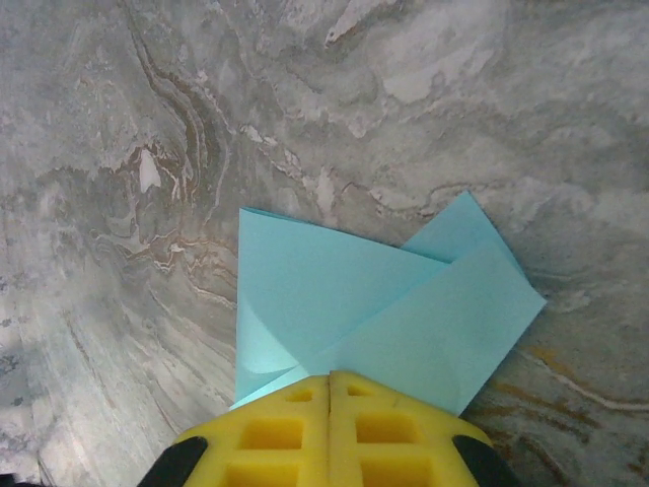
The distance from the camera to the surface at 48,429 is 46.7 cm.
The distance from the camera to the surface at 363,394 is 8.1 cm.
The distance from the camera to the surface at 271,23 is 9.9 cm.
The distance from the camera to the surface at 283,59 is 9.8 cm.
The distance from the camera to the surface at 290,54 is 9.6 cm.
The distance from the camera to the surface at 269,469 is 5.9 cm.
